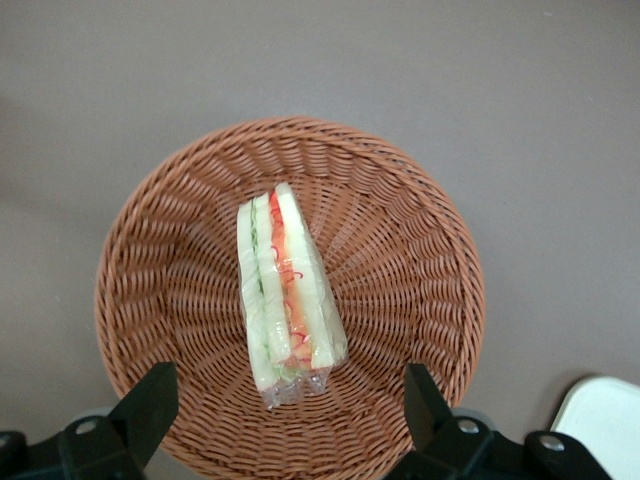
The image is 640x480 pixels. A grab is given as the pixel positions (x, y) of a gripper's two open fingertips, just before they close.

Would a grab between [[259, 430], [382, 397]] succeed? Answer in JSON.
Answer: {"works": false, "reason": "misses"}

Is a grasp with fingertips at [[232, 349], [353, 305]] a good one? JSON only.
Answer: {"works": true}

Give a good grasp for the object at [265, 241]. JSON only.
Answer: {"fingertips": [[231, 304], [329, 262]]}

